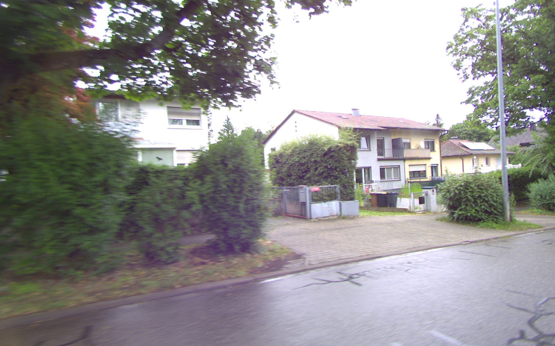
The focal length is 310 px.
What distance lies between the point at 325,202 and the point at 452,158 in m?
44.1

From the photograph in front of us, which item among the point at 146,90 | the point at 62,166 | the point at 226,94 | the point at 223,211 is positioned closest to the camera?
the point at 62,166

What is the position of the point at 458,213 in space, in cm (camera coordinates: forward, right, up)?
(1126, 657, -143)

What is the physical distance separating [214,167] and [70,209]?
2.51 meters

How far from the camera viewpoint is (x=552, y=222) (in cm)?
1127

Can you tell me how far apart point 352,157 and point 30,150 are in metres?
10.3

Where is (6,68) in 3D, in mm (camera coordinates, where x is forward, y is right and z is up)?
(4471, -3976, 1480)

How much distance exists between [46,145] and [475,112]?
2039 centimetres

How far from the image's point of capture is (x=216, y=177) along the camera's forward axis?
608 cm

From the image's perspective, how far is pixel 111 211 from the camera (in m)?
5.12

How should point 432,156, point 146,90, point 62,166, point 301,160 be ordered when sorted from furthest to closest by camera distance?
point 432,156
point 301,160
point 146,90
point 62,166

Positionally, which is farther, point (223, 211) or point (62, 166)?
point (223, 211)

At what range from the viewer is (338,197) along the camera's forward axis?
12019 millimetres

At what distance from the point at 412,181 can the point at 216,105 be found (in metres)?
23.1

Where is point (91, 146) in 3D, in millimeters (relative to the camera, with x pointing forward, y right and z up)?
(4537, -2763, 378)

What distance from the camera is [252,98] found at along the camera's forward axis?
6843mm

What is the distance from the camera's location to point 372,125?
91.6ft

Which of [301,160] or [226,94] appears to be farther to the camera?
[301,160]

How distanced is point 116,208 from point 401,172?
30.5 metres

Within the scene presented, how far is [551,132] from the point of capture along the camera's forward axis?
1544cm

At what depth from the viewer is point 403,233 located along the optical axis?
875 cm

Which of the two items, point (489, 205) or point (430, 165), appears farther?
point (430, 165)

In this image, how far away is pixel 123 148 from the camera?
17.1 feet
